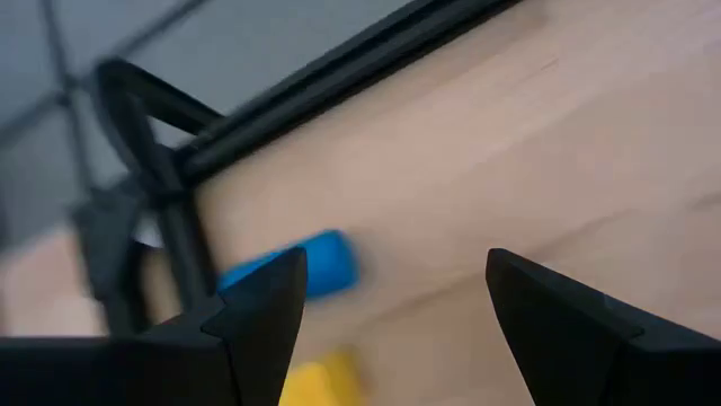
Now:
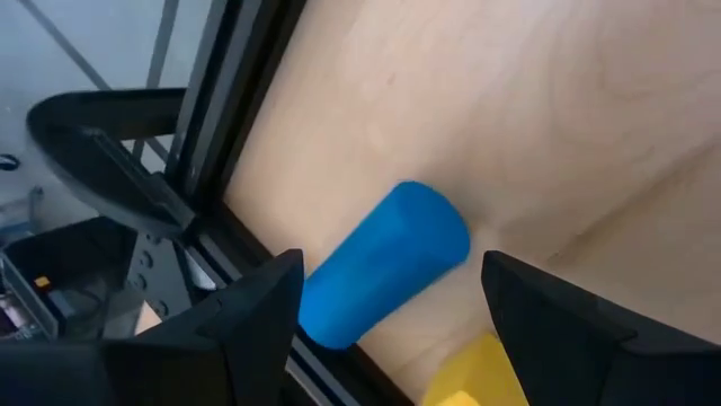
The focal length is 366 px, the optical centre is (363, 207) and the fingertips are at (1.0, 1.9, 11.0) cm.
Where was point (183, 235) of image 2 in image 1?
[158, 196]
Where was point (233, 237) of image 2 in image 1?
[194, 218]
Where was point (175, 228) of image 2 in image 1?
[159, 187]
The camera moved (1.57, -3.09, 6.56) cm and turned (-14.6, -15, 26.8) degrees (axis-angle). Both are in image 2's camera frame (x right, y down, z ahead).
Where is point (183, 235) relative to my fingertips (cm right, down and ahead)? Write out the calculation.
Same point in image 1: (158, 196)
Lens distortion: small
With the camera's turn undone = (158, 196) rotated by (14.6, 15, -26.8) degrees = (261, 175)
Parallax in x = 261 - 183 = 78 px
Pixels from centre = 261 - 363 = -102 px
Depth = (focal length × move right - pixels from centre × move ahead) / parallax = (366 × 1.57 - (-102) × 6.56) / 78 = (574.62 - (-669.12)) / 78 = 1243.74 / 78 = 15.9 cm
Right of the camera = (x - centre x) × depth / focal length = (183 - 363) × 15.9 / 366 = -7.8 cm
Down from the camera = (y - centre y) × depth / focal length = (235 - 207) × 15.9 / 366 = 1.2 cm
From the fingertips = (right, down, depth) - fingertips = (-7.8, 1.2, 15.9) - (1.0, 1.9, 11.0) = (-8.8, -0.7, 4.9) cm
If I closed now, would that point be between the fingertips? no
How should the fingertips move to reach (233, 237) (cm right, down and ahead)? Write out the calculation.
Same point in image 1: (194, 218)
Lens distortion: small
With the camera's turn undone = (194, 218) rotated by (14.6, 15, -26.8) degrees = (297, 178)
Parallax in x = 297 - 233 = 64 px
Pixels from centre = 297 - 363 = -66 px
Depth = (focal length × move right - pixels from centre × move ahead) / parallax = (366 × 1.57 - (-66) × 6.56) / 64 = (574.62 - (-432.96)) / 64 = 1007.58 / 64 = 15.7 cm
Right of the camera = (x - centre x) × depth / focal length = (233 - 363) × 15.7 / 366 = -5.6 cm
Down from the camera = (y - centre y) × depth / focal length = (237 - 207) × 15.7 / 366 = 1.3 cm
From the fingertips = (right, down, depth) - fingertips = (-5.6, 1.3, 15.7) - (1.0, 1.9, 11.0) = (-6.6, -0.6, 4.7) cm
If I closed now, would that point be between the fingertips? no
